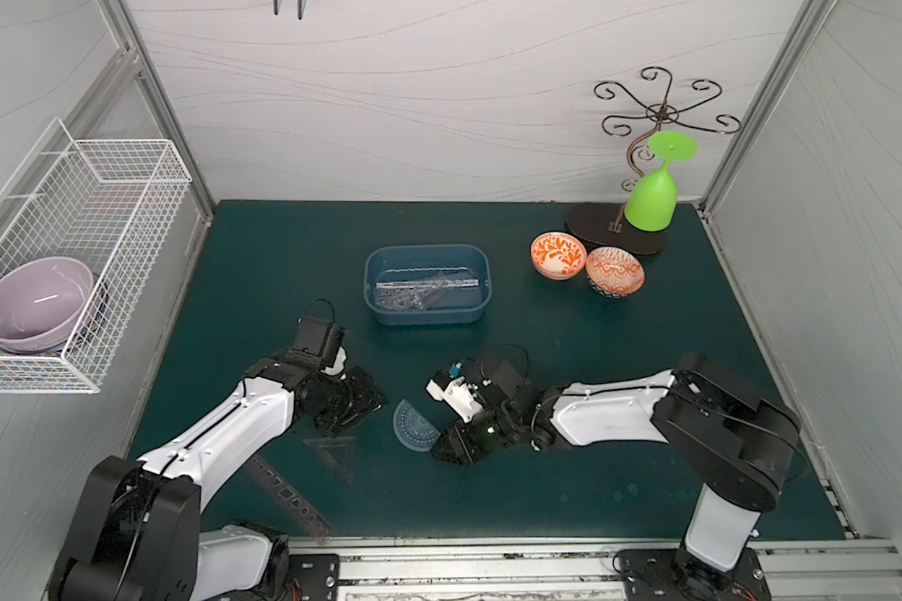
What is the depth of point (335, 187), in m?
1.227
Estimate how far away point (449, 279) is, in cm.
108.7
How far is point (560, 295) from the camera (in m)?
1.064
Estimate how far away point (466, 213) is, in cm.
122.2
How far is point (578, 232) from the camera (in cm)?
116.4
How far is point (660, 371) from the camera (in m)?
0.561
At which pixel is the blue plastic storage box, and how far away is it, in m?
(404, 284), 1.078 m
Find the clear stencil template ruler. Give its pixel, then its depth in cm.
(414, 295), 106.4 cm
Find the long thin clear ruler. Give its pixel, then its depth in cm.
(419, 284), 107.6 cm
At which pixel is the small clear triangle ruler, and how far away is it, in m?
(342, 459), 0.868 m
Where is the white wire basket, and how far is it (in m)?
(85, 219), 0.774 m
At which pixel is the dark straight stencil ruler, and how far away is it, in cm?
(307, 513), 81.5 cm
